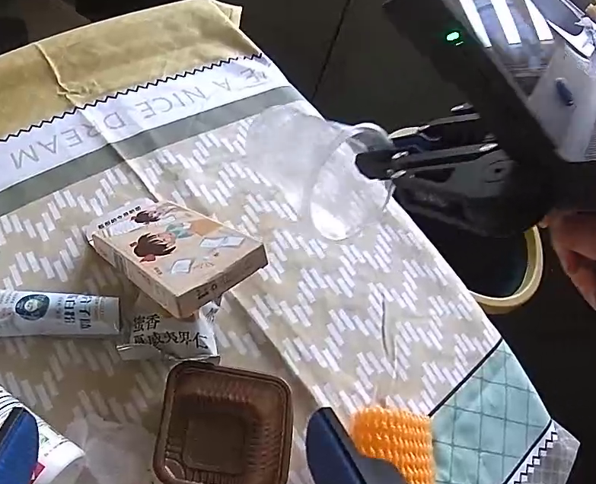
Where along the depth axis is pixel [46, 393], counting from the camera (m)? approx. 0.228 m
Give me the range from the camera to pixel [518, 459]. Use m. approx. 0.307 m
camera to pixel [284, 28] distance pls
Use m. approx. 0.963 m
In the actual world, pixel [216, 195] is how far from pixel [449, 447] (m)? approx. 0.246 m
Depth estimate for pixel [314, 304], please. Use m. approx. 0.316 m
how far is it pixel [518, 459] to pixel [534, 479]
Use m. approx. 0.025 m
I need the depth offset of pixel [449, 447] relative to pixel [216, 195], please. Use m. approx. -0.047 m
